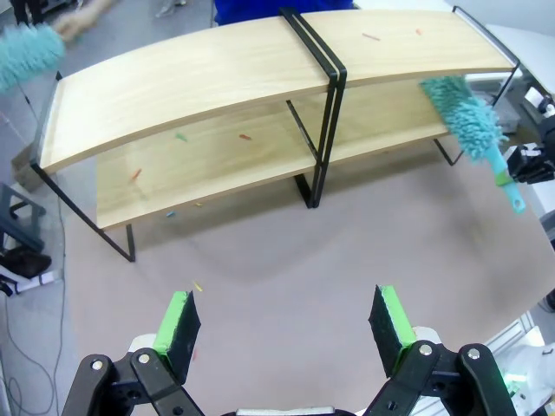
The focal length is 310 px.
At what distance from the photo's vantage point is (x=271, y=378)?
0.53m

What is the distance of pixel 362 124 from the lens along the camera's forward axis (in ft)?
1.92

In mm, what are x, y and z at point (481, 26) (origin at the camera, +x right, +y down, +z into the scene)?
(422, -384, 468)

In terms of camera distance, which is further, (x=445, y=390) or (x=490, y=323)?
(x=490, y=323)

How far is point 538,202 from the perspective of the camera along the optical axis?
1.16 meters

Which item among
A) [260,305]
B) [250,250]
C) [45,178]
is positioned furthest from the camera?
[250,250]

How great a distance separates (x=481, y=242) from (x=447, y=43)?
0.46 meters

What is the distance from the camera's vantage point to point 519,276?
0.60 metres

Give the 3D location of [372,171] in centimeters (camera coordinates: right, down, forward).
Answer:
(22.7, -9.9, 72.6)

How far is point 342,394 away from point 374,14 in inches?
27.63

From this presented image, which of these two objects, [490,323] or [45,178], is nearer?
[45,178]

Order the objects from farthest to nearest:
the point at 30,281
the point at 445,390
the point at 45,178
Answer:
1. the point at 30,281
2. the point at 45,178
3. the point at 445,390

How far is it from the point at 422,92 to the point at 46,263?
186.6cm

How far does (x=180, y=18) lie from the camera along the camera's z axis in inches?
91.99

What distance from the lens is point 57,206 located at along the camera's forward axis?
1.58 metres

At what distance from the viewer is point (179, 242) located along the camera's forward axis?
2.125 feet

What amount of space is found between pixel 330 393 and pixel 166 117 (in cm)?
53.4

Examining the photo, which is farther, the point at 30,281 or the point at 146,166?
the point at 30,281

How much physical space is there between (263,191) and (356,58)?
0.37m

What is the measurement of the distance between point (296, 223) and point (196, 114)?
36.4 cm

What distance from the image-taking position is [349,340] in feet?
1.84

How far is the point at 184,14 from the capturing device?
236.9cm

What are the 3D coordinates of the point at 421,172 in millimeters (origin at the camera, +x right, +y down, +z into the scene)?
(358, -99, 726)
